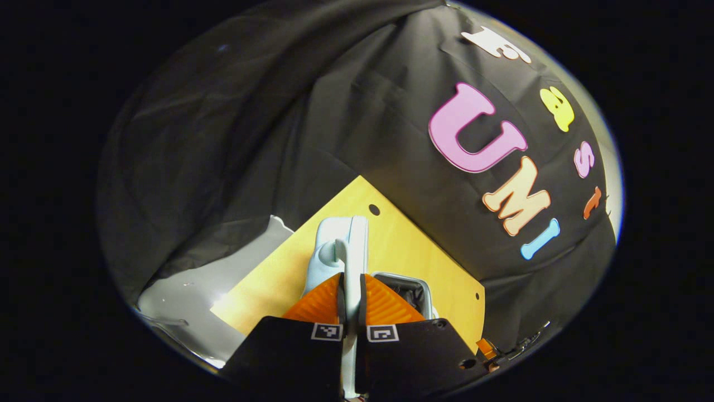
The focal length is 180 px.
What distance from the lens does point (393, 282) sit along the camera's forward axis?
0.437 metres

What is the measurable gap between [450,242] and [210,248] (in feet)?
4.039

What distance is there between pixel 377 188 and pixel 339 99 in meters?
0.465

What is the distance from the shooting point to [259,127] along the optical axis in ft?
1.564

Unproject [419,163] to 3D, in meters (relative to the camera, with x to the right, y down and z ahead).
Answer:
(0.234, -0.172, 0.633)

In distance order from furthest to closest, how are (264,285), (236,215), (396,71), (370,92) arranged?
(236,215), (370,92), (396,71), (264,285)

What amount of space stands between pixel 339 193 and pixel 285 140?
1.205 feet

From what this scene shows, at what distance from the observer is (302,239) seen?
1.408 ft

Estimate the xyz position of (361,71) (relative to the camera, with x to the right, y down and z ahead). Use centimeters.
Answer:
(1.4, -55.5, 48.8)

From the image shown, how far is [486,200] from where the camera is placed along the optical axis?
574mm

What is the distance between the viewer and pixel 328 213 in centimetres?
54.8

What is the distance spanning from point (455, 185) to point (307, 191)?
71.6cm

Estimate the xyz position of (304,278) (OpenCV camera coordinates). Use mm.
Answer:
(-120, 192, 359)

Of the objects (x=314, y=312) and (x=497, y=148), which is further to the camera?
(x=497, y=148)

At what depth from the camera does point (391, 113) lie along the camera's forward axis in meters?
0.558

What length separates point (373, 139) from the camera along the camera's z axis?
66.0 cm

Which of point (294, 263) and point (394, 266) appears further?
point (394, 266)

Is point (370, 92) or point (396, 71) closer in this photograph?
point (396, 71)

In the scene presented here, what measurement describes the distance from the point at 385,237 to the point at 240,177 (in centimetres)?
63.4

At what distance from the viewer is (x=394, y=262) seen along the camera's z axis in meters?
0.566

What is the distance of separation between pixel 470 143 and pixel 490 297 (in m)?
1.143

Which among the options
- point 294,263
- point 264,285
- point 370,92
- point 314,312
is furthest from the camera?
point 370,92

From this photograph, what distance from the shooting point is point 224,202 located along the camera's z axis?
61.4cm
